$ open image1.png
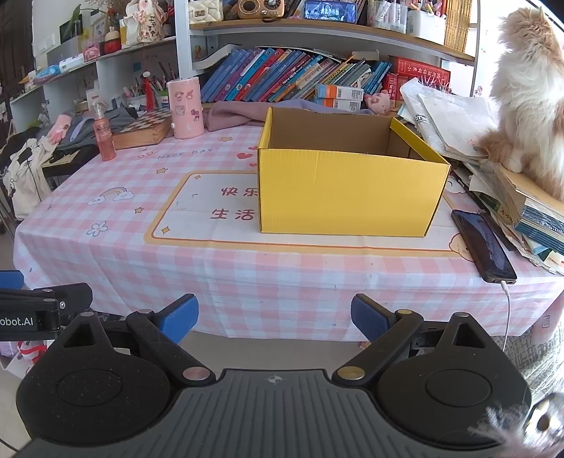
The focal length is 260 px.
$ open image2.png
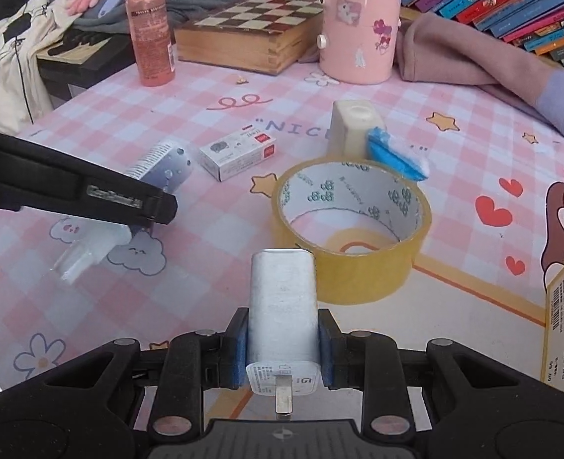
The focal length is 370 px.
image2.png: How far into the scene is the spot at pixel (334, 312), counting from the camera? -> 20.3 centimeters.
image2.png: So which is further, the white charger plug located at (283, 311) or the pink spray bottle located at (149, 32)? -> The pink spray bottle.
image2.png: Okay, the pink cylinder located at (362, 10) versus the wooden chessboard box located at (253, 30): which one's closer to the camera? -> The pink cylinder.
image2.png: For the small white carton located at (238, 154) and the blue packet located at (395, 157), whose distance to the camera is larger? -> The small white carton.
